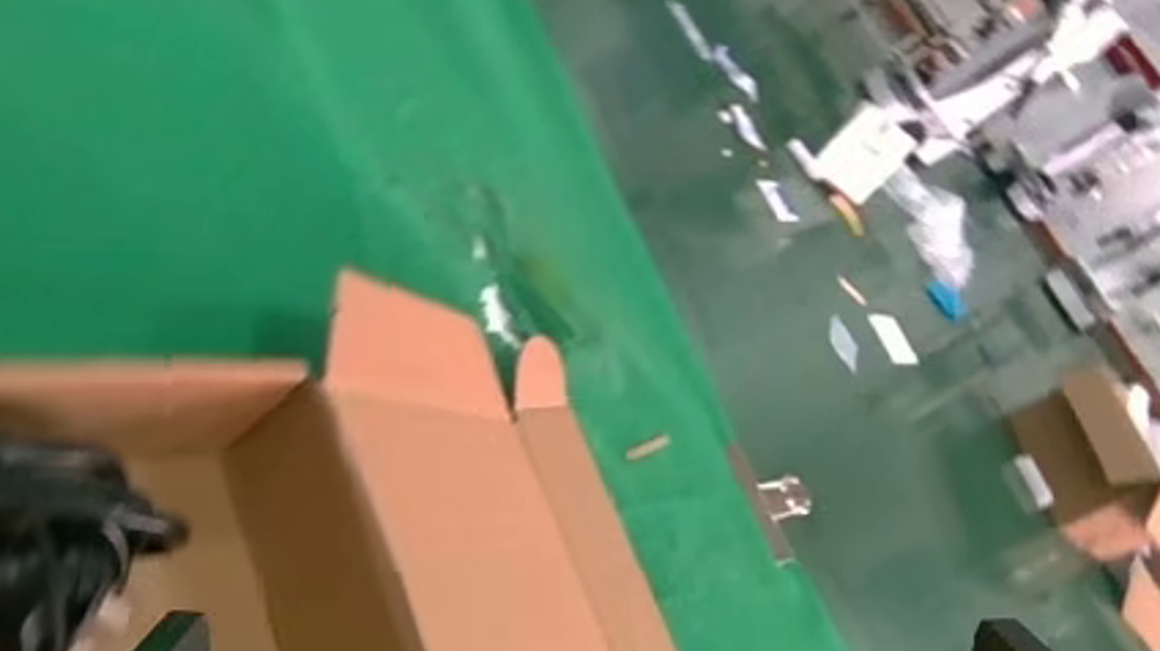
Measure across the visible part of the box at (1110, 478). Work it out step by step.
Real size ≈ 39.0 cm
Endpoints: (1050, 517), (1152, 453)
Apparent size = √((1152 − 1050)² + (517 − 453)²) = 120 px
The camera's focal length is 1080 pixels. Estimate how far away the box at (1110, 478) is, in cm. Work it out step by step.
Distance = focal length × real size ÷ apparent size = 1080 × 39.0 ÷ 120 = 351.0 cm
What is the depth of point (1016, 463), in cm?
382.6
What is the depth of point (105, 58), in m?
0.440
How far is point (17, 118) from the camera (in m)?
0.388
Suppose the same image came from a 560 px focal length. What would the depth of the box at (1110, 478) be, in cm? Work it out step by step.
Distance = focal length × real size ÷ apparent size = 560 × 39.0 ÷ 120 = 182.0 cm
